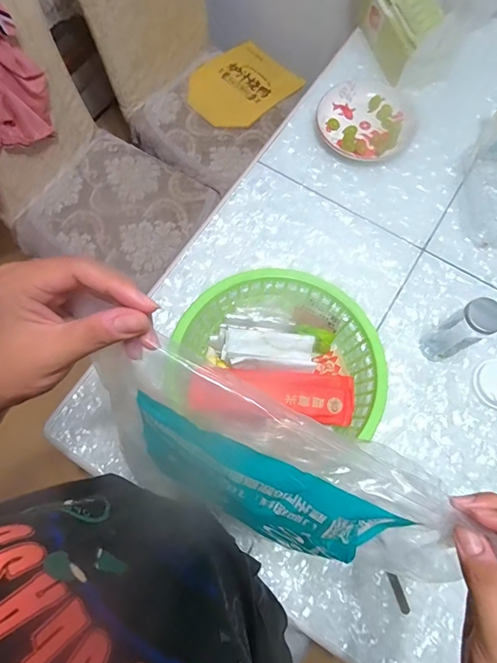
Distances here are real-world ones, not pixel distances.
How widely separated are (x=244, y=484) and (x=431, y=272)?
64.1 centimetres

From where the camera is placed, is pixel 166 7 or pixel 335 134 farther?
pixel 166 7

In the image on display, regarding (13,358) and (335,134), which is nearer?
(13,358)

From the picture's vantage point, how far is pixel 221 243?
2.574 feet

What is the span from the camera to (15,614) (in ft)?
0.67

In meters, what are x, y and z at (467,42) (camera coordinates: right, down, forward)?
(0.485, -0.639, 0.890)

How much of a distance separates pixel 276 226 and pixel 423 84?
17.85 inches

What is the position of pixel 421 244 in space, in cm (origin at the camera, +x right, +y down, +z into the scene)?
(33.8, -16.9, 78.4)

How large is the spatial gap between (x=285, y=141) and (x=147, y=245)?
0.46m

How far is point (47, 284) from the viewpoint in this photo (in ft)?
0.74

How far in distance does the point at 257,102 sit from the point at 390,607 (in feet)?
4.32

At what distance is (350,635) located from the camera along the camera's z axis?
587mm

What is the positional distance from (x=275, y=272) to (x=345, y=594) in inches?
19.75

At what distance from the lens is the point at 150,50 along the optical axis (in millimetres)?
1184

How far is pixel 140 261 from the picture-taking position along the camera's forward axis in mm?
1092

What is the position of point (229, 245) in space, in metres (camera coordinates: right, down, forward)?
(-0.036, -0.167, 0.785)

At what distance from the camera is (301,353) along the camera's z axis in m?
0.64

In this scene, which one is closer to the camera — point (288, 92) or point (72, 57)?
point (288, 92)

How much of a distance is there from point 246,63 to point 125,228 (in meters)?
0.70

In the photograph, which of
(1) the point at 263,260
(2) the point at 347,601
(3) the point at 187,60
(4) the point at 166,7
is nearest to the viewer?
(2) the point at 347,601

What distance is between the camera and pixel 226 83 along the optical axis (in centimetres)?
126.8

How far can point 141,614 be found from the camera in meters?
0.25

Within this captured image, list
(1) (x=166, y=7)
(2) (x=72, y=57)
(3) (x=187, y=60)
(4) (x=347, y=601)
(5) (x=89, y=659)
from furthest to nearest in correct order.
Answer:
(2) (x=72, y=57) > (3) (x=187, y=60) > (1) (x=166, y=7) > (4) (x=347, y=601) > (5) (x=89, y=659)
